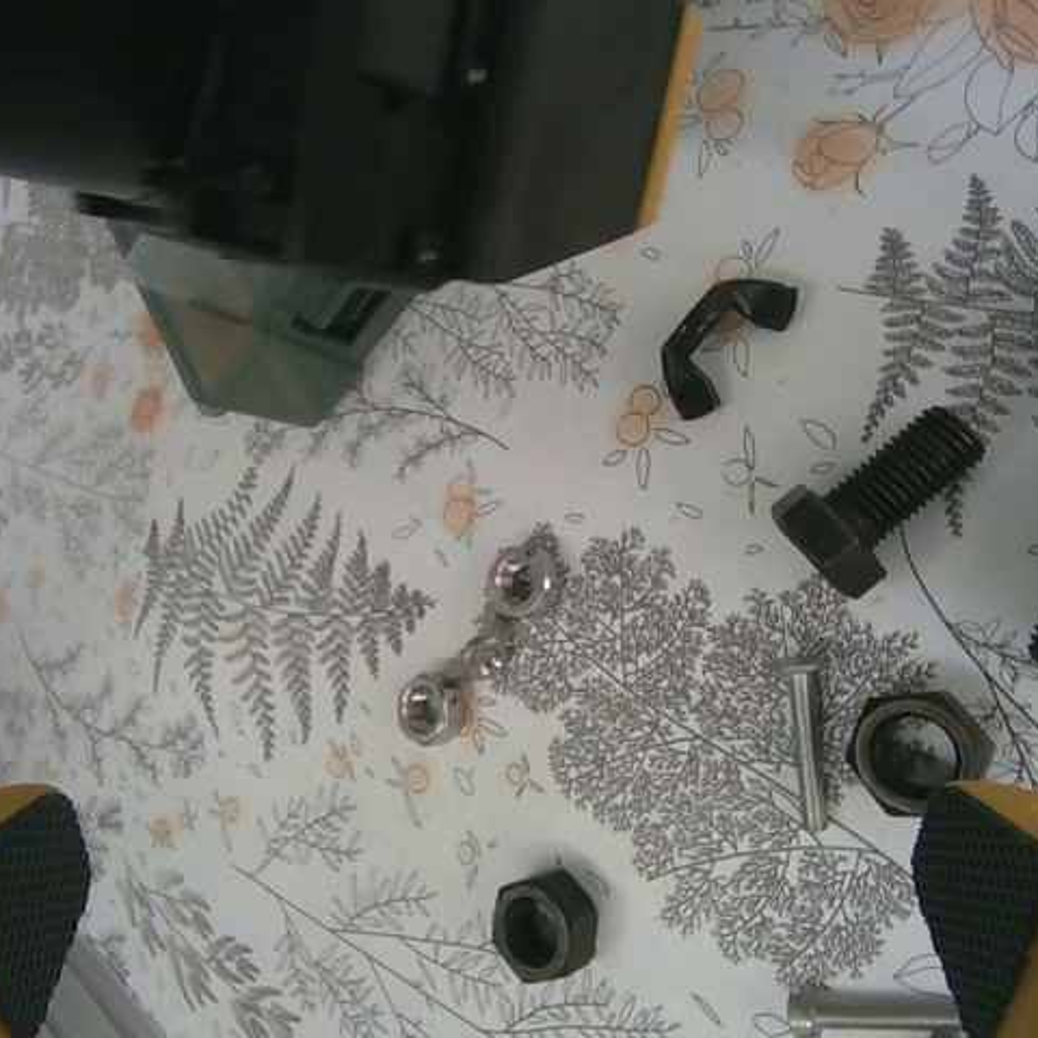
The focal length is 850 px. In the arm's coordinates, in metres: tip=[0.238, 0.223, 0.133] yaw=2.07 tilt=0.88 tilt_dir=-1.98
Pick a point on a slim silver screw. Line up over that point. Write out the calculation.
Slim silver screw: pixel (805, 697)
Where the gripper would land: (820, 755)
Offset right in the picture ≈ -0.002 m
Offset up in the picture ≈ 0.013 m
Picture right, in the arm's axes = (cos(yaw), sin(yaw)) = (cos(2.07), sin(2.07)) = (-0.479, 0.878)
Picture up, in the arm's axes = (-sin(yaw), cos(yaw)) = (-0.878, -0.479)
Move = offset right × picture right + offset up × picture up = -0.002 × (-0.479, 0.878) + 0.013 × (-0.878, -0.479) = (-0.010, -0.008) m
Target = tip + move = (0.238, 0.223) + (-0.010, -0.008) = (0.228, 0.215) m
Distance to move = √((-0.010)² + (-0.008)²) = 0.013 m
Lined up already (within 0.02 m)? 0.013 < 0.02, so yes
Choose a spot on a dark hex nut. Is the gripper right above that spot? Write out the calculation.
Dark hex nut: pixel (546, 913)
Where the gripper would land: (820, 755)
Offset right in the picture ≈ -0.074 m
Offset up in the picture ≈ -0.043 m
Picture right, in the arm's axes = (cos(yaw), sin(yaw)) = (cos(2.07), sin(2.07)) = (-0.479, 0.878)
Picture up, in the arm's axes = (-sin(yaw), cos(yaw)) = (-0.878, -0.479)
Move = offset right × picture right + offset up × picture up = -0.074 × (-0.479, 0.878) + (-0.043) × (-0.878, -0.479) = (0.073, -0.044) m
Target = tip + move = (0.238, 0.223) + (0.073, -0.044) = (0.311, 0.179) m
Distance to move = √(0.073² + (-0.044)²) = 0.085 m
Lined up (within 0.02 m)? 0.085 ≥ 0.02, so no
